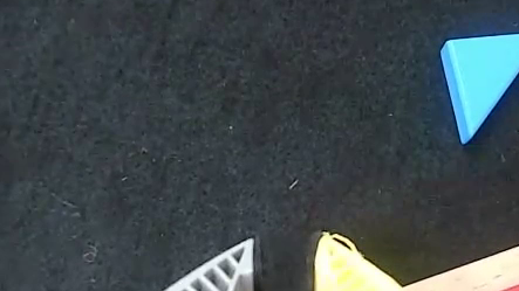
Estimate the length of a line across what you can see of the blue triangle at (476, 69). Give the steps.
Real span ≈ 2.5 cm
Opposite edges: (442, 45), (506, 90)
Apparent span = √((506 - 442)² + (90 - 45)²) = 78 px
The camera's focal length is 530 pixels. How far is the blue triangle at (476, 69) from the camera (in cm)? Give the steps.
Depth = focal length · real span / apparent span = 530 · 2.5 / 78 = 17.0 cm
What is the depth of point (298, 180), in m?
0.16
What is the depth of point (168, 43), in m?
0.18
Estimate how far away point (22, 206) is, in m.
0.16
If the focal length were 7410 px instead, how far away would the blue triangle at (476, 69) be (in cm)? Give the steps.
Depth = focal length · real span / apparent span = 7410 · 2.5 / 78 = 237.5 cm
